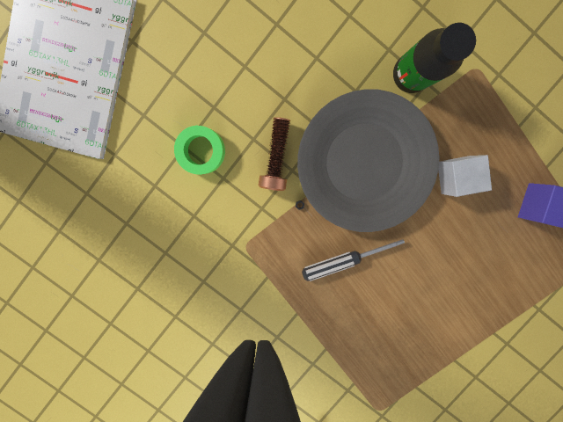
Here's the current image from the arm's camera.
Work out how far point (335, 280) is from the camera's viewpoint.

0.427 metres

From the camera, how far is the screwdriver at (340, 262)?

0.408 metres

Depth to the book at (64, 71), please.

0.386 metres

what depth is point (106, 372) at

0.443 metres

